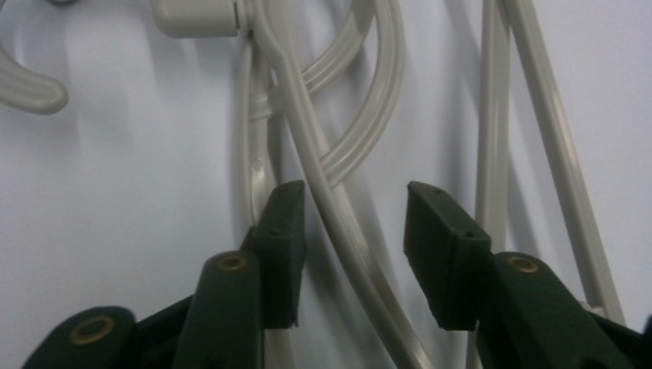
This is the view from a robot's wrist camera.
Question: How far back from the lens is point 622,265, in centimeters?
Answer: Somewhere near 13.9 cm.

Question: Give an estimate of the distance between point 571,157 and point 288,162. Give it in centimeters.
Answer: Around 12.1 cm, point to point.

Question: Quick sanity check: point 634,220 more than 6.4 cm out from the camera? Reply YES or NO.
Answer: YES

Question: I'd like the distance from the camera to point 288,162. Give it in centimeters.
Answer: 12.0 cm or so.

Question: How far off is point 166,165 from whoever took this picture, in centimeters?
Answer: The depth is 11.2 cm.

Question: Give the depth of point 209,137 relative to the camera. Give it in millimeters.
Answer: Its depth is about 117 mm.

